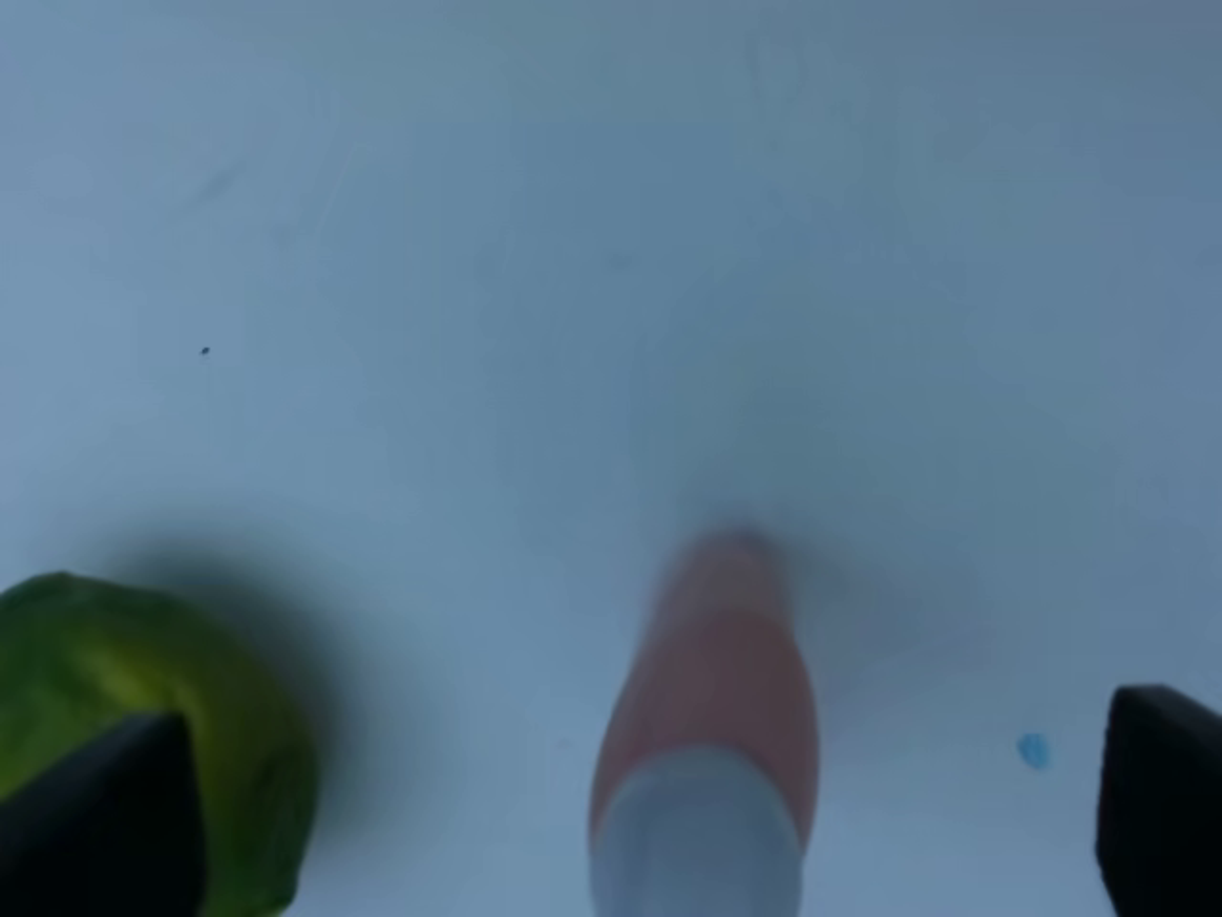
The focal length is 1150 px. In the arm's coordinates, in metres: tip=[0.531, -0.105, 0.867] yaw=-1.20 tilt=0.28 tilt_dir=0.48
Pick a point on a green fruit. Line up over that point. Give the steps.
Green fruit: pixel (96, 654)
Where the gripper would land: (646, 526)
Offset right in the picture: about -0.107 m
Offset up in the picture: about -0.018 m
Picture right, in the arm's axes = (cos(yaw), sin(yaw)) = (cos(-1.20), sin(-1.20)) = (0.362, -0.932)
Picture up, in the arm's axes = (-sin(yaw), cos(yaw)) = (0.932, 0.362)
Move = offset right * picture right + offset up * picture up = -0.107 * (0.362, -0.932) + (-0.018) * (0.932, 0.362) = (-0.056, 0.093) m
New position = tip + move = (0.531, -0.105) + (-0.056, 0.093) = (0.475, -0.012) m
Length of the move = sqrt((-0.056)^2 + 0.093^2) = 0.109 m
Already lined up (within 0.02 m)? 0.109 >= 0.02, so no
